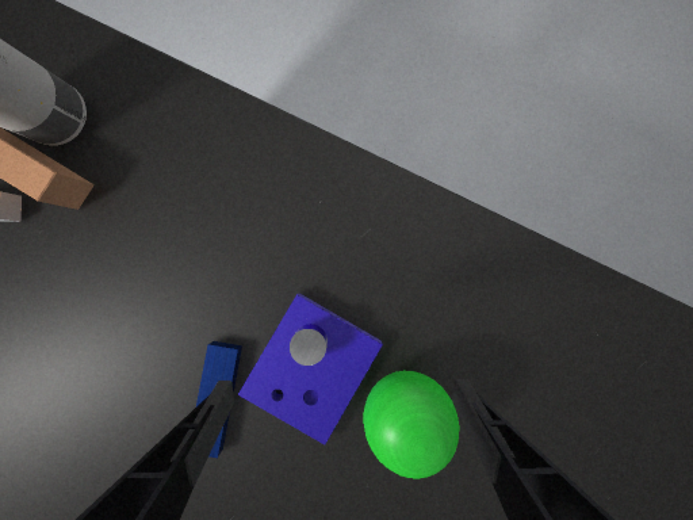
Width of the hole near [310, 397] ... 12 millimeters
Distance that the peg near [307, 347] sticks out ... 17 millimeters
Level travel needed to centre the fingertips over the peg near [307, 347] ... 25 millimeters
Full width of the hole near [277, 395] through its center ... 10 millimeters
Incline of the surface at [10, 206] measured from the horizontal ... 90°
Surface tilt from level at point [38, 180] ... 1°
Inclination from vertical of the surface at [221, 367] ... 90°
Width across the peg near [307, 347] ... 27 millimeters
